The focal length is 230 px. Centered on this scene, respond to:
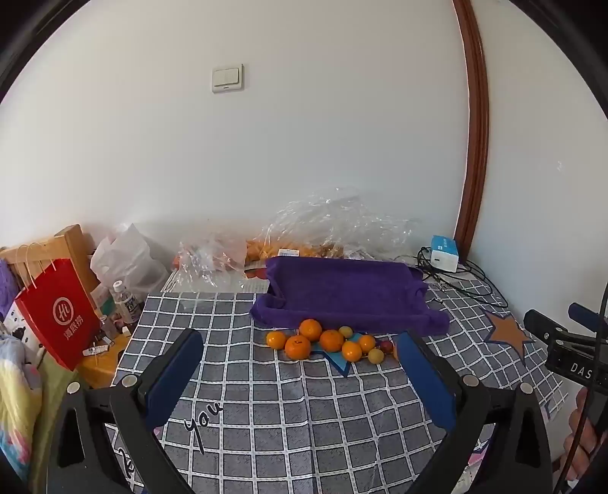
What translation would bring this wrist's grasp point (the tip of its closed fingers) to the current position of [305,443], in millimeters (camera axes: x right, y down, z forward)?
(7, 191, 101)

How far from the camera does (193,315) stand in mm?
435

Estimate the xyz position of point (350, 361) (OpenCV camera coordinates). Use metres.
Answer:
(0.083, 0.160, 0.355)

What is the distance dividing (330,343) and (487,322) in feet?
1.262

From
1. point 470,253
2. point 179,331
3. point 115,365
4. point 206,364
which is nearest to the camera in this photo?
point 206,364

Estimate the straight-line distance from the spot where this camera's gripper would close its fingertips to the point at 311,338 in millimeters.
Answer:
270

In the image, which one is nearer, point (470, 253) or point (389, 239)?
point (389, 239)

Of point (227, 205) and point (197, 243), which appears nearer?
point (197, 243)

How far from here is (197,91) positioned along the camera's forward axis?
0.471 m

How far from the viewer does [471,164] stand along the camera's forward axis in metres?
0.587

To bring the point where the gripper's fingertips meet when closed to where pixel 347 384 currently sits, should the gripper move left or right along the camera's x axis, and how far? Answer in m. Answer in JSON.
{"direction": "right", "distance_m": 0.072}

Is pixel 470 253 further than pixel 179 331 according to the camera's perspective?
Yes

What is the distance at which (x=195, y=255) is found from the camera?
52.8cm

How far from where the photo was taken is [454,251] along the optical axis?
58.9cm

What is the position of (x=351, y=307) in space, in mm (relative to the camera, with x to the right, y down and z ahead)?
(106, 89, 469)

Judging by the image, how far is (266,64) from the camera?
45.4 cm

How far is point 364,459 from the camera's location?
0.209 m

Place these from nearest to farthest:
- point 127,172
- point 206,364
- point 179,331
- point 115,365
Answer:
point 206,364, point 179,331, point 115,365, point 127,172

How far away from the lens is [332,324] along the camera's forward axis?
409 mm

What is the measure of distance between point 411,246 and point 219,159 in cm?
67.1

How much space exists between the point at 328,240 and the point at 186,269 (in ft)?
1.261

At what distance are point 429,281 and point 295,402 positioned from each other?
46.5 centimetres

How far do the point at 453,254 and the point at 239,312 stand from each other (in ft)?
1.947

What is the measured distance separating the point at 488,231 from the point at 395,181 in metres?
0.376

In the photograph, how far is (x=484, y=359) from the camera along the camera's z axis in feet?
0.999

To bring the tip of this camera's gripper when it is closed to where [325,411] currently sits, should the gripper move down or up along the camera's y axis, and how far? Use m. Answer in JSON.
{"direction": "down", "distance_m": 0.169}

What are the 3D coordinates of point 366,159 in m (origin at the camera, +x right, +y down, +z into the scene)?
(0.189, -0.300, 0.607)
